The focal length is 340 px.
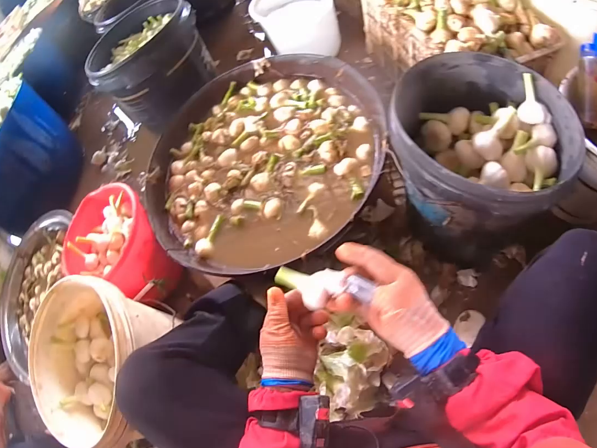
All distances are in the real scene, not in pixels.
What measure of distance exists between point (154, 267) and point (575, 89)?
40.73 inches

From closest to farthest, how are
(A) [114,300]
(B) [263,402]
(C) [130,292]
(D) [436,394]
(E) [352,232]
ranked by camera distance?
1. (D) [436,394]
2. (B) [263,402]
3. (A) [114,300]
4. (C) [130,292]
5. (E) [352,232]

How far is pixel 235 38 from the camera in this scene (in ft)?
4.375

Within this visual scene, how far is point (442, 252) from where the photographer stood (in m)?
0.732

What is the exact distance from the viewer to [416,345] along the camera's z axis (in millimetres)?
344

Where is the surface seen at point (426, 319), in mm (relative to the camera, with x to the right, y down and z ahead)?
(134, 103, 334)

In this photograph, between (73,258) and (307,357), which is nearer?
(307,357)

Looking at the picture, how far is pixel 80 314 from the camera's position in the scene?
1.911 ft

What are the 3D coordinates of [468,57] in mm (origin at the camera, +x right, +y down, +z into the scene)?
(305, -301, 510)

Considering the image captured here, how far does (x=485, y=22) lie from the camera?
1.817ft

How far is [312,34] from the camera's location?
38.18 inches

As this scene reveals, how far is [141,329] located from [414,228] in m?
0.612

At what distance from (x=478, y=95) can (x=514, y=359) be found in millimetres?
515

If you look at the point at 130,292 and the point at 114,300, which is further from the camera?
the point at 130,292

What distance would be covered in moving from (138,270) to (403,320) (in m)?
0.597

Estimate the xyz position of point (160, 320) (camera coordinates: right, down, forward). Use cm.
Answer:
(-27.4, 19.1, 61.7)

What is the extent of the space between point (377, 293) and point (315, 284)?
8.0 cm

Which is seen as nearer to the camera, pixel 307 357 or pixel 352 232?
pixel 307 357

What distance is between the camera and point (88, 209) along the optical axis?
0.804 meters

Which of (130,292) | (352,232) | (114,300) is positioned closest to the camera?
(114,300)

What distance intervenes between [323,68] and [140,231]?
61.4 cm

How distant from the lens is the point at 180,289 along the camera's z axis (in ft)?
2.846

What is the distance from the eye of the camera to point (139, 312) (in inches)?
20.96
